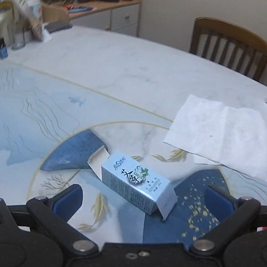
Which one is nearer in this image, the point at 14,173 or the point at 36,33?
the point at 14,173

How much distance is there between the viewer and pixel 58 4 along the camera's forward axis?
835 mm

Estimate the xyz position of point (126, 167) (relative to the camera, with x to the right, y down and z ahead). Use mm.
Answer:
(-8, 36, 215)

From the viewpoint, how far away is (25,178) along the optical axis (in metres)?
0.229

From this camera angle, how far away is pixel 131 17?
1.066 meters

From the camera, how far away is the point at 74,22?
0.717m

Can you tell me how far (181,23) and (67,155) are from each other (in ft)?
3.628

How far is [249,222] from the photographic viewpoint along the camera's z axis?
6.8cm

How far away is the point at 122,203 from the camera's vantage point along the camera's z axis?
8.62 inches

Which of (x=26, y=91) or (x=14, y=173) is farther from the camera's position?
(x=26, y=91)

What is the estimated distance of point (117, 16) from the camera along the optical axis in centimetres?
95.1

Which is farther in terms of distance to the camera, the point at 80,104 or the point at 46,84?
the point at 46,84

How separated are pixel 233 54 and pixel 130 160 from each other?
1.055m

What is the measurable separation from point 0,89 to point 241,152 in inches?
18.84

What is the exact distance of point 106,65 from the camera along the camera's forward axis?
443mm

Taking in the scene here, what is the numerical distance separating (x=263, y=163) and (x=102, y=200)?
0.797ft

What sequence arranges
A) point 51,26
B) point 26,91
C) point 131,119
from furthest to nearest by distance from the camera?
point 51,26
point 26,91
point 131,119

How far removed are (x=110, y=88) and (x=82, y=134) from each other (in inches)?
5.06

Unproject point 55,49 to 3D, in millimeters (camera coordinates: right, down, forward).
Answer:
(-220, -235, 508)

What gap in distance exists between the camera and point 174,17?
1.048 metres

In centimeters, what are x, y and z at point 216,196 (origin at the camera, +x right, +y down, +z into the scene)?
(4.8, 3.7, 10.9)

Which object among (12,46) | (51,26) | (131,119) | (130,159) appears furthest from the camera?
(51,26)

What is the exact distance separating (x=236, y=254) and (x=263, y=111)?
419 mm
